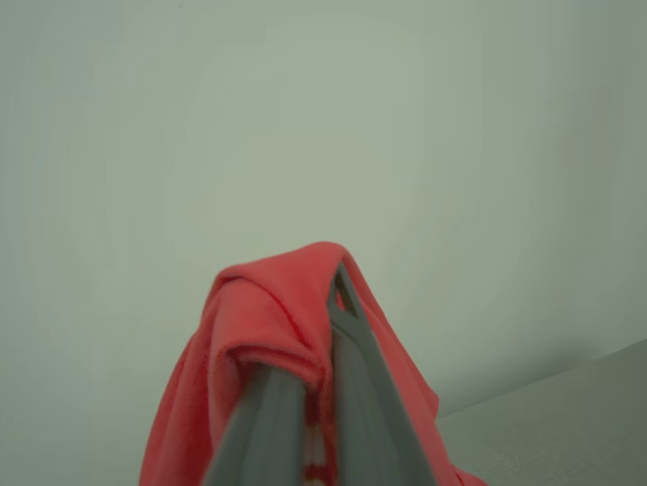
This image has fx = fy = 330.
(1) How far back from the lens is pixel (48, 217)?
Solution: 0.306 meters
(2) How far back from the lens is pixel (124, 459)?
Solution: 0.455 meters
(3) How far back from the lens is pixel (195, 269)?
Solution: 0.389 meters
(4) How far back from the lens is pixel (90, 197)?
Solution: 0.313 meters
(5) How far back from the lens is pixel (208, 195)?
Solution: 0.356 meters
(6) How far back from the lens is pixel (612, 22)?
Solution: 0.530 meters
